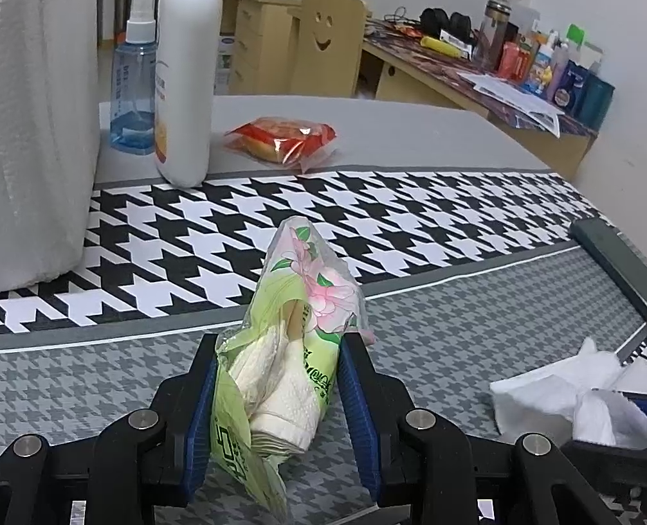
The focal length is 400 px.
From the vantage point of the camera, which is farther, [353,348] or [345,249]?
[345,249]

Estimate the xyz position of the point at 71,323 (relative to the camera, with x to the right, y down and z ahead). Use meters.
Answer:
(-0.120, 0.031, 0.160)

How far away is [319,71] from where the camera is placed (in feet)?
3.537

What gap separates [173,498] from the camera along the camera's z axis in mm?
62

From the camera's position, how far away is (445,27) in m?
1.071

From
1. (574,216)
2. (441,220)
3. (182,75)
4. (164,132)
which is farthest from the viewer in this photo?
(574,216)

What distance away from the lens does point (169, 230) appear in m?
0.223

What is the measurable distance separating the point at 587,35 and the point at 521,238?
40.16 inches

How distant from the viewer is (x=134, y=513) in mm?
51

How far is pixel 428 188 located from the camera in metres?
0.334

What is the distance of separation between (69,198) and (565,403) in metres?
0.244

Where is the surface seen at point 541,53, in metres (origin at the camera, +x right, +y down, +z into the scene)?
(0.657, -0.589, 0.910)

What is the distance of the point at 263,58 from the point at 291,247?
1706 millimetres

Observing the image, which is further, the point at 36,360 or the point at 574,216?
the point at 574,216

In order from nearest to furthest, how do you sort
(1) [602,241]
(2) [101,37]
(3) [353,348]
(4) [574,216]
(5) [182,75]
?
(3) [353,348]
(5) [182,75]
(1) [602,241]
(4) [574,216]
(2) [101,37]

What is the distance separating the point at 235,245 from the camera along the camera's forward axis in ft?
0.746

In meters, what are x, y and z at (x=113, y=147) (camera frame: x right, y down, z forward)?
(-0.167, -0.092, 0.276)

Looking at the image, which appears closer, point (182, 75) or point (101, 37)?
point (182, 75)

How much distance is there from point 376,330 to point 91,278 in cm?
15.3

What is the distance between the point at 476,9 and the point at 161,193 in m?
1.416

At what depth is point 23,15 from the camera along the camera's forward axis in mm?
81

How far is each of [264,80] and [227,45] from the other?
2.487 ft

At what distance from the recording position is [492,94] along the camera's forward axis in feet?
2.358
